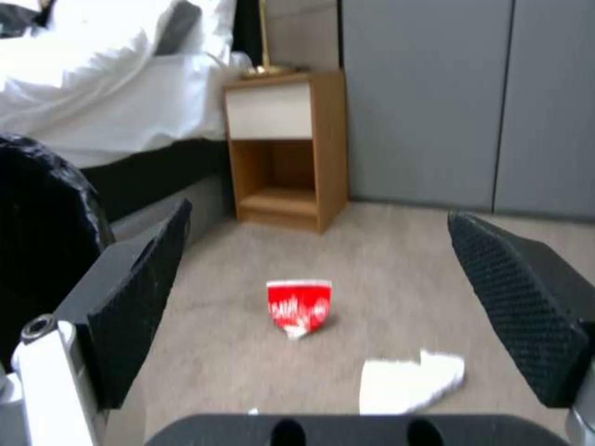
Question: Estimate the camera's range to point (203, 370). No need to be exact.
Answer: 0.62 m

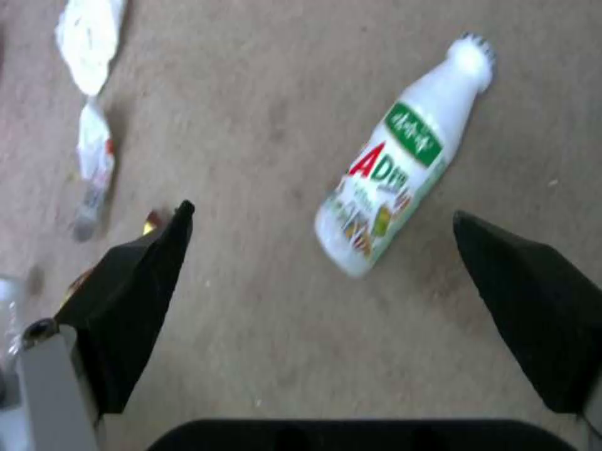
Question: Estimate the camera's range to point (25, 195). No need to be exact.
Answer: 0.33 m

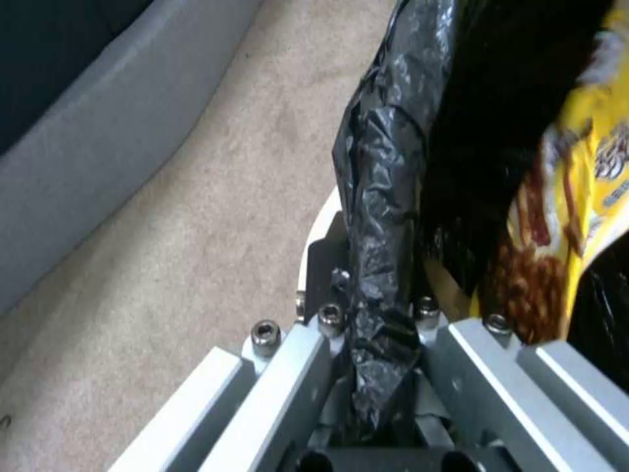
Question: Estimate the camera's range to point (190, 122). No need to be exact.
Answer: 0.66 m

